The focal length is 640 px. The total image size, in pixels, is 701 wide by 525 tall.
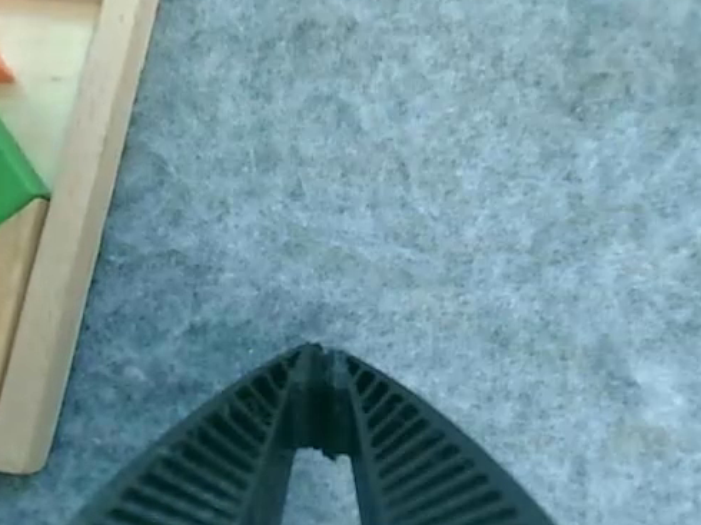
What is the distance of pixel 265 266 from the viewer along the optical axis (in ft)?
0.483

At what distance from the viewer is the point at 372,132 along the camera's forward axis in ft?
0.492

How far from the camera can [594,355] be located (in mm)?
138

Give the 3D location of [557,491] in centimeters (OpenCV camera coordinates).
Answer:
(4.3, 4.7, 13.4)

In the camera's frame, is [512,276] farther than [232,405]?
Yes

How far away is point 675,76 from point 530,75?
0.033 metres

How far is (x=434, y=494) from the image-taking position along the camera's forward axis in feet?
0.297

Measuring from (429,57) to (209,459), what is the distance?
10.3cm

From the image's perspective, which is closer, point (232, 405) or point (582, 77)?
point (232, 405)

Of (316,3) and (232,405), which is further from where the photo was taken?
(316,3)

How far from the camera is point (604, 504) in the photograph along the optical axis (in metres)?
0.133

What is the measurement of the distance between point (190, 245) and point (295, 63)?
50 mm

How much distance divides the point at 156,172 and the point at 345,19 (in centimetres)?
5.8

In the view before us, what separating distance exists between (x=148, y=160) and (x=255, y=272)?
0.125 ft

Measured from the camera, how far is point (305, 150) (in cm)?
15.1

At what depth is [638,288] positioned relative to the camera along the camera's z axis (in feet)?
0.456

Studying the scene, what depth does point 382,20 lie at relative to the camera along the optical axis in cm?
15.4

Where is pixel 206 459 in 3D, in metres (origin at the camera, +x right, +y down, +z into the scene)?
(-0.021, 0.029, 0.097)

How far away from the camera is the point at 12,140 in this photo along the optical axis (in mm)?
152

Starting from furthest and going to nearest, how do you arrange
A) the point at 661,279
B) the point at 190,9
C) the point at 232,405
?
the point at 190,9 > the point at 661,279 > the point at 232,405

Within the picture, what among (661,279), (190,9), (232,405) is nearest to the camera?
(232,405)

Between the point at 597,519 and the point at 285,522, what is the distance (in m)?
0.064

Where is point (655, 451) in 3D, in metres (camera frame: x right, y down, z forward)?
(0.063, 0.039, 0.133)
